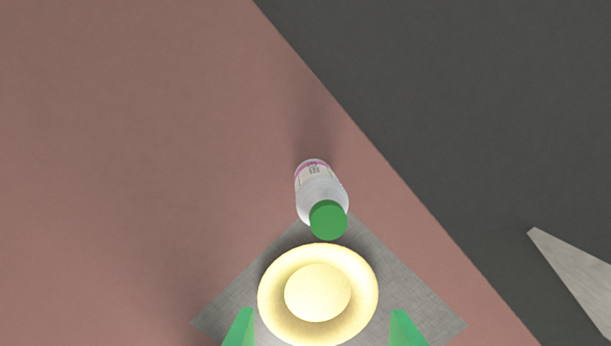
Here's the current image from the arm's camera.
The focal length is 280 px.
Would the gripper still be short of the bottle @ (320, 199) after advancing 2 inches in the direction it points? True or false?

true

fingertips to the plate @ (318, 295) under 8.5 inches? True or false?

false

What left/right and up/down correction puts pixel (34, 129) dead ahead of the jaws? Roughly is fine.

Jog 13 inches left and 3 inches up.

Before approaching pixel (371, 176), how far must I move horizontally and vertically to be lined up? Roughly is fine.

The move is 3 inches right and 0 inches up.

